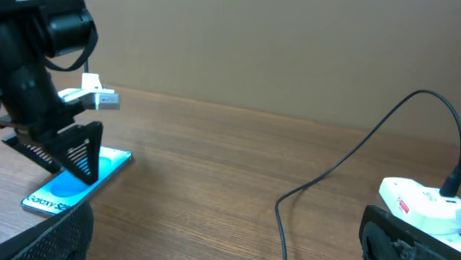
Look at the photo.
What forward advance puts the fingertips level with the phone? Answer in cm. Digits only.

20.9

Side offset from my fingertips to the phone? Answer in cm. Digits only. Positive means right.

-21.0

